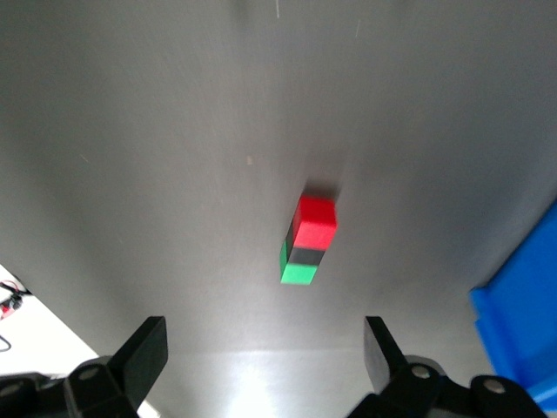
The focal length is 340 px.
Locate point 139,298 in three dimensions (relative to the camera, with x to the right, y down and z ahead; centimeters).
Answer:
(-19.4, 12.1, 46.1)

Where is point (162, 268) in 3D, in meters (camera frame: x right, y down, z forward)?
(-0.144, 0.071, 0.408)

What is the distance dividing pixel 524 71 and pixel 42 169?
391 mm

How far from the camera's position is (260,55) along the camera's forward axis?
0.737 ft

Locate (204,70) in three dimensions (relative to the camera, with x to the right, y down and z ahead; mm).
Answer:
(-53, -96, 230)

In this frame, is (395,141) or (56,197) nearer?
(395,141)

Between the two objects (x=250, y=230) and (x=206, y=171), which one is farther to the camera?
(x=250, y=230)

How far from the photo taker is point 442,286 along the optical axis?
0.47 metres

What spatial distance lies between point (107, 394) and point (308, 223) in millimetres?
224

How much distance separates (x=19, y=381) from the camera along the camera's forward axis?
10.3 centimetres

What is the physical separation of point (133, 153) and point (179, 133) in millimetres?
46

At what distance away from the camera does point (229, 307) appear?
0.49m

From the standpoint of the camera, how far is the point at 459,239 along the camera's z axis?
15.40 inches

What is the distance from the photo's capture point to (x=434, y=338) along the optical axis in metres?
0.61

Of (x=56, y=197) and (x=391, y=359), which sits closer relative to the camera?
(x=391, y=359)

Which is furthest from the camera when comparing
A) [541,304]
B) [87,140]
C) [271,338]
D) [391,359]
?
[271,338]

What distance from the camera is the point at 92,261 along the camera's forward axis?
39.3cm

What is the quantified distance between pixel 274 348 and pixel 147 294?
27.6cm

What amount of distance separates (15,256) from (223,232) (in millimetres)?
241

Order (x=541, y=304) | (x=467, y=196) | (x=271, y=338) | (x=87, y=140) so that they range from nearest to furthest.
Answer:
(x=87, y=140)
(x=467, y=196)
(x=541, y=304)
(x=271, y=338)

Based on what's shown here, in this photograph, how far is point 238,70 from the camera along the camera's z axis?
0.760ft

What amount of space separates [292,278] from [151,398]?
2.246ft

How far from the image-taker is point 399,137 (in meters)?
0.28
